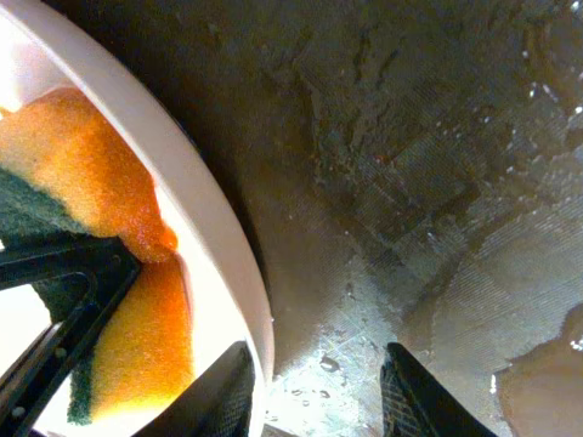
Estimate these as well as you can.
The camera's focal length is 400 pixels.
Operator: I want to know how far the spot at (335, 276) is from the spot at (49, 329). (Unit: inches) No need to be exact.
Robot: ~3 in
Operator: Which is closest to the camera between the spot at (470, 395) and the spot at (207, 336)?
Robot: The spot at (470, 395), I think.
Operator: Say the depth of the spot at (335, 276). (Unit: inches) No need to be exact.
Robot: Close to 4 in.
Operator: quick check: the spot at (228, 358) or the spot at (303, 313) closer to cam?
Robot: The spot at (228, 358).
